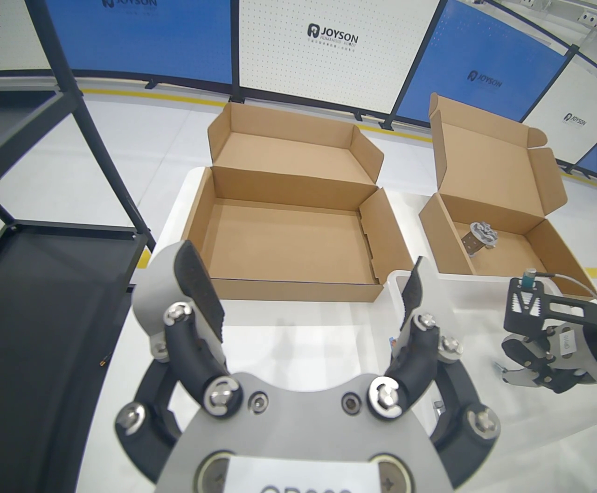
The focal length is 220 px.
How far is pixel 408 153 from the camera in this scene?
6.284 ft

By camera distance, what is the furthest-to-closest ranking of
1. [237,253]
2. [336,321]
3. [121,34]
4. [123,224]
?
[121,34]
[123,224]
[237,253]
[336,321]

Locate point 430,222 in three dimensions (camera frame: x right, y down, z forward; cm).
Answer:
(28.0, -5.4, 46.5)

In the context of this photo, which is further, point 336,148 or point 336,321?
point 336,148

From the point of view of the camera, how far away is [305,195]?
432 millimetres

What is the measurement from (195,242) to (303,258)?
174 millimetres

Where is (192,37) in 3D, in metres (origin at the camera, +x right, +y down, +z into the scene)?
(-0.759, -1.515, 1.499)

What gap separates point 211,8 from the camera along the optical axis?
138.9cm

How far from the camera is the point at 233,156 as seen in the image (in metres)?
0.429

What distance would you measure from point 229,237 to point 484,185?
22.36 inches

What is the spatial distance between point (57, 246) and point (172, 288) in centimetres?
67.1

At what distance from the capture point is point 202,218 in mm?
347

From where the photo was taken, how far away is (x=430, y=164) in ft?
6.135

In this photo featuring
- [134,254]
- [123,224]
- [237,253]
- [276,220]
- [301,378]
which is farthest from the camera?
[123,224]

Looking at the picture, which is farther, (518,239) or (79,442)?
(518,239)

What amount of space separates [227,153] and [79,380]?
0.484m

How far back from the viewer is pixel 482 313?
385 millimetres

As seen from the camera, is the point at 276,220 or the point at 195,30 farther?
the point at 195,30

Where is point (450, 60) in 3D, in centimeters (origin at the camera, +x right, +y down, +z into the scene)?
(121.3, -148.8, 163.3)

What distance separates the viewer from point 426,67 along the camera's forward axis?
1673mm

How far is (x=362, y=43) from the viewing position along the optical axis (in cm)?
151.6

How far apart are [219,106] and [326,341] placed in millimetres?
2166

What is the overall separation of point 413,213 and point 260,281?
0.413m
